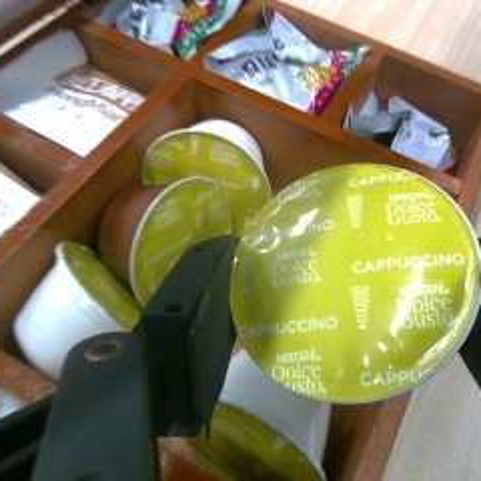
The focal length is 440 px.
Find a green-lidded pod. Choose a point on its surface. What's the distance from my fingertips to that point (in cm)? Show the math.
Where the fingertips would meet: at (337, 269), depth ≈ 11.4 cm
Green-lidded pod: at (357, 287), depth ≈ 7.9 cm
Ahead = object depth − fingertip depth = 7.9 − 11.4 = -3.5 cm
Right of the fingertips ≈ 0.1 cm
Down from the fingertips ≈ 0.1 cm
Straight-line distance = √(ahead² + right² + down²) = √((-3.5)² + 0.1² + 0.1²) = 3.5 cm
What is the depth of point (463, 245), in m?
0.080
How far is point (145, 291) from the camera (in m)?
0.148
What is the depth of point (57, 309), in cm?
13.0
